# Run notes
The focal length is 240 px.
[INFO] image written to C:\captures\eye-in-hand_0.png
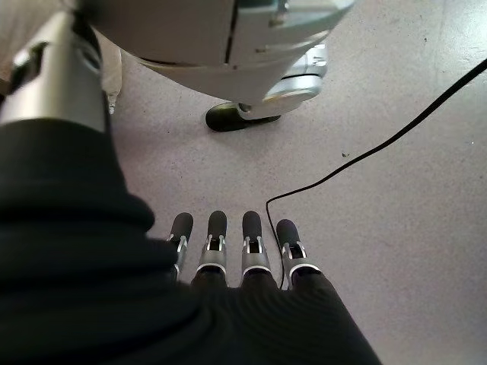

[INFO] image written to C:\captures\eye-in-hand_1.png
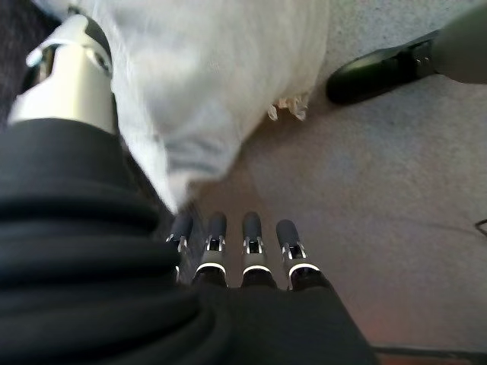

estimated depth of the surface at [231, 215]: 65.4 centimeters
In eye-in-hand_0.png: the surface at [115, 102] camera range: 64.5 centimeters
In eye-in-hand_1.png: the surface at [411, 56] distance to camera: 35.3 centimeters
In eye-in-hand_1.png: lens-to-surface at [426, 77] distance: 39.2 centimeters
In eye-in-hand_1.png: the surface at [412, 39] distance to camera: 37.8 centimeters
